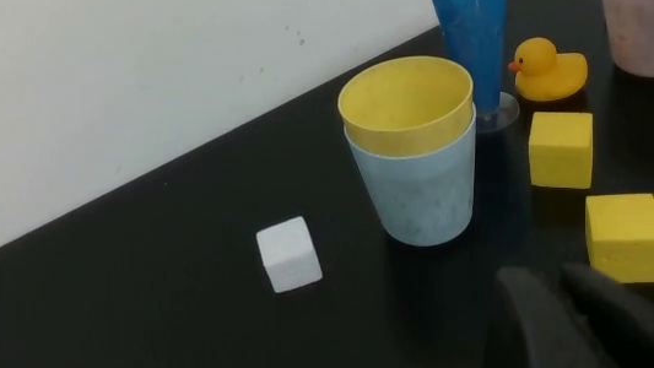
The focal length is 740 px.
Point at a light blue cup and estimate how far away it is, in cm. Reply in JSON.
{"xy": [423, 191], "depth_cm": 45.7}
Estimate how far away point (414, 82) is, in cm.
47.8
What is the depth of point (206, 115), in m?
0.658
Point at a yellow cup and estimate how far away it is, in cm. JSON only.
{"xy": [406, 106], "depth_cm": 48.1}
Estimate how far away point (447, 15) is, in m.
0.510
